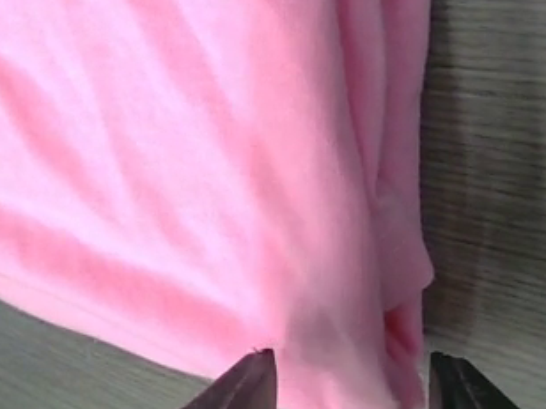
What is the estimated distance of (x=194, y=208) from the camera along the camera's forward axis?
151 millimetres

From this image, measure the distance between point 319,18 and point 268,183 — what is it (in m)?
0.032

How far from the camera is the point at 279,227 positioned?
0.137 m

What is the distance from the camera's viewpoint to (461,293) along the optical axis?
0.520 ft

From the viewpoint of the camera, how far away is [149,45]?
14.1cm

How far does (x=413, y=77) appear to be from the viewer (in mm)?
143

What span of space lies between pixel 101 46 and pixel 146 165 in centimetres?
2.5

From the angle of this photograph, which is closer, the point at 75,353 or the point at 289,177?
the point at 289,177

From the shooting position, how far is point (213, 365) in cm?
16.6

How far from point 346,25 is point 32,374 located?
9.86 inches

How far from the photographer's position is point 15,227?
190mm

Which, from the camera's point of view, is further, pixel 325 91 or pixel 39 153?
pixel 39 153

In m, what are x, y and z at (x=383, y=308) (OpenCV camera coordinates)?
(0.023, 0.022, 0.142)

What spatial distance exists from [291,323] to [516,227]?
0.052 m

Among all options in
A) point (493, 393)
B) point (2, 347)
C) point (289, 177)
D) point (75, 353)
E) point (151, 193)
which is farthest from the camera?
point (2, 347)

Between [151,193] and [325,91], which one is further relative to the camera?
[151,193]

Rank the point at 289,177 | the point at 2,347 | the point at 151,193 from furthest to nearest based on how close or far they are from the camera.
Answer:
the point at 2,347 > the point at 151,193 > the point at 289,177

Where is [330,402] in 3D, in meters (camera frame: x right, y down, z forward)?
(0.012, 0.043, 0.148)

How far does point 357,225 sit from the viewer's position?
0.131 metres

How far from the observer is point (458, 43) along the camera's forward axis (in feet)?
0.468

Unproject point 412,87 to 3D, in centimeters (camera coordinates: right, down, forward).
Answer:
(2.9, -2.4, 14.3)

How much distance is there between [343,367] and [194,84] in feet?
0.207

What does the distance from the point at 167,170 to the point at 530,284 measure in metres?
0.082
